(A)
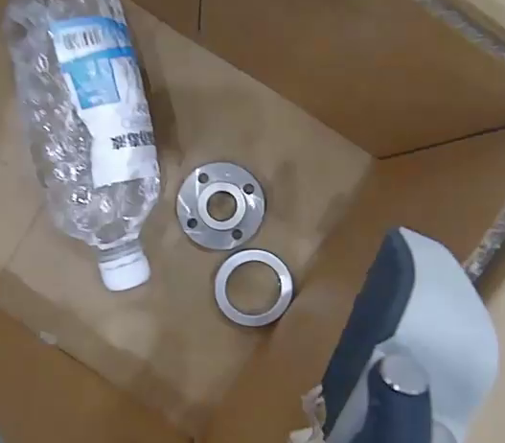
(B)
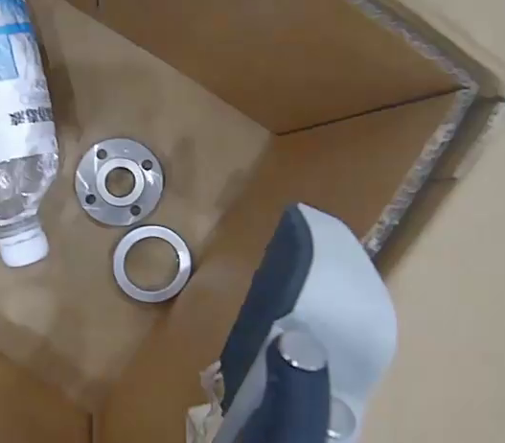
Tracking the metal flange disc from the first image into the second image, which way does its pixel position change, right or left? left
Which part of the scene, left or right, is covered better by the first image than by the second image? left
